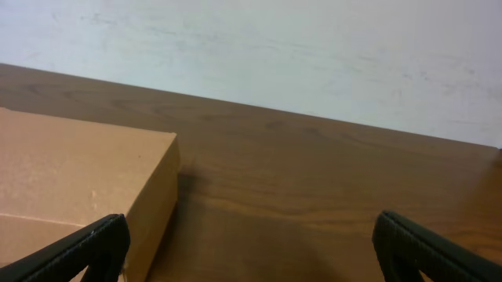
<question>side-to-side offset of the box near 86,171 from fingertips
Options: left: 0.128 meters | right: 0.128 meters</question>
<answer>left: 0.128 meters</answer>
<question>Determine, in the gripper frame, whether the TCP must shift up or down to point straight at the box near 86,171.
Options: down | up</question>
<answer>down</answer>
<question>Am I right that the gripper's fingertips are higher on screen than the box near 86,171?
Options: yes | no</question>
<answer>no</answer>
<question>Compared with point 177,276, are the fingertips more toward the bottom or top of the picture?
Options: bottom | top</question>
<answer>top</answer>
